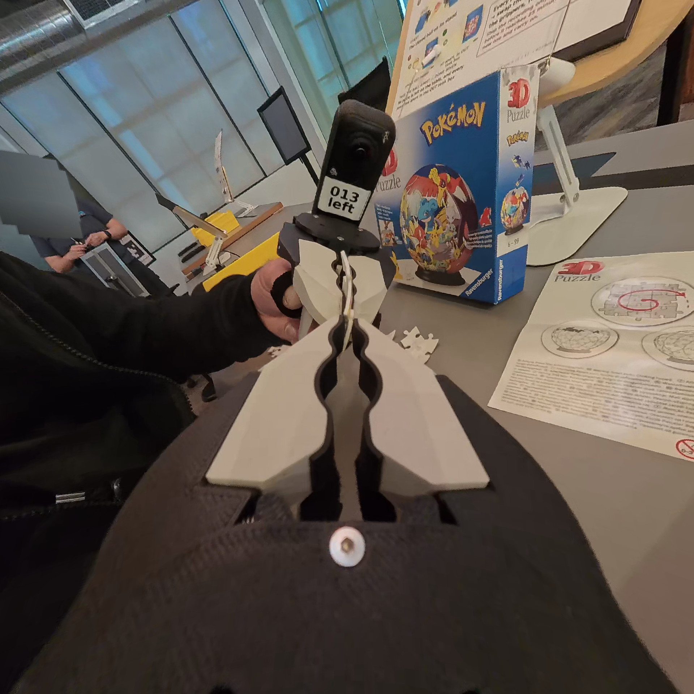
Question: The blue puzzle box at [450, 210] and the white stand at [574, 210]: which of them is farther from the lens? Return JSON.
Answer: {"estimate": "white stand"}

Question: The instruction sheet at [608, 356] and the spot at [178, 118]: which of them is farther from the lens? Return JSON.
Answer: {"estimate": "spot at [178, 118]"}

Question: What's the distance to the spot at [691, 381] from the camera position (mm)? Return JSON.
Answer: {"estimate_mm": 189}

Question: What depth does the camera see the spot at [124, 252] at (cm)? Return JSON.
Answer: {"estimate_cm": 237.3}

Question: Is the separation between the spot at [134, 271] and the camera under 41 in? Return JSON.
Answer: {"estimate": false}

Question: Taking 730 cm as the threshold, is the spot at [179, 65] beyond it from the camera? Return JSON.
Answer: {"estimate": false}

